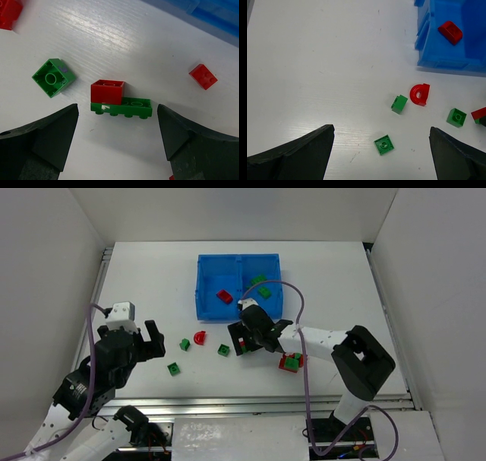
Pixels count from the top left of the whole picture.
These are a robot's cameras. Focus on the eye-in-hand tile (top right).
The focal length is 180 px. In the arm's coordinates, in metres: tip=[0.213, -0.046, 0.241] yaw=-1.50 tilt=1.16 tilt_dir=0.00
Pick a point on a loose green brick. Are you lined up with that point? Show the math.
Loose green brick: at (384, 145)
Going straight down, the gripper lands at: (368, 148)
Offset right in the image ≈ 0.032 m
Offset up in the image ≈ 0.006 m
Image right, in the arm's axes = (cos(yaw), sin(yaw)) = (cos(-1.50), sin(-1.50)) = (0.071, -0.997)
Image up, in the arm's axes = (-sin(yaw), cos(yaw)) = (0.997, 0.071)
Move = offset right × image right + offset up × image up = 0.032 × (0.071, -0.997) + 0.006 × (0.997, 0.071) = (0.008, -0.031) m
Target = tip + move = (0.213, -0.046) + (0.008, -0.031) = (0.221, -0.077) m
Length of the move = √(0.008² + (-0.031)²) = 0.032 m
Lined up (within 0.02 m)? 0.032 ≥ 0.02, so no
